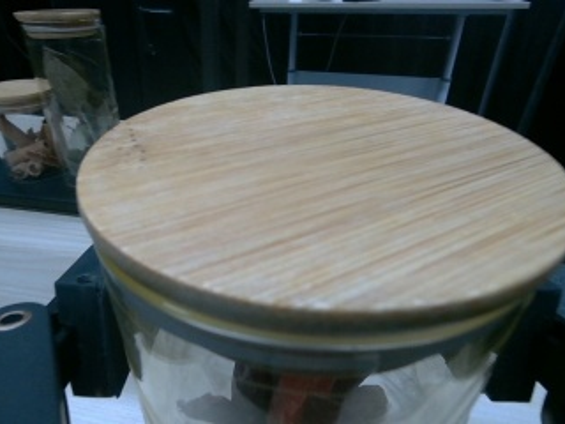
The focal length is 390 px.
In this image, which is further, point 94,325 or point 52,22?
point 52,22

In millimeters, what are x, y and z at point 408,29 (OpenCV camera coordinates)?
(619, -903, 1941)

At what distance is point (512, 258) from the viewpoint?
0.050 m

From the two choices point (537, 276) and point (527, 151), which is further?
point (527, 151)

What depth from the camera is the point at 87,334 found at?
2.76 inches

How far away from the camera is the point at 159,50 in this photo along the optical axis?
1.751 metres

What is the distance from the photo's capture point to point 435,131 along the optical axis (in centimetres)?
8.3

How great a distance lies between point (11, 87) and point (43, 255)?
17.4 cm

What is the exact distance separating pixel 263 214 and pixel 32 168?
1.310 feet

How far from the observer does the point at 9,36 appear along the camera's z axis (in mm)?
1410

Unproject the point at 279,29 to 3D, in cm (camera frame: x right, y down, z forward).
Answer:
(-1.6, -93.3, 195.9)

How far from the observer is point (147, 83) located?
1.710 metres

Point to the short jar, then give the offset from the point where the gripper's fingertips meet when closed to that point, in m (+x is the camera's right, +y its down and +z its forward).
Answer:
[20,124], offset (-0.246, -0.089, 0.228)

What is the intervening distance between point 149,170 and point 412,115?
0.199ft

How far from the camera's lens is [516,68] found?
80.91 inches

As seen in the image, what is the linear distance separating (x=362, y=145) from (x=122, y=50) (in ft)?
5.980

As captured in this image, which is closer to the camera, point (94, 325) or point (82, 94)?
point (94, 325)

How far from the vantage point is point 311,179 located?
63 mm
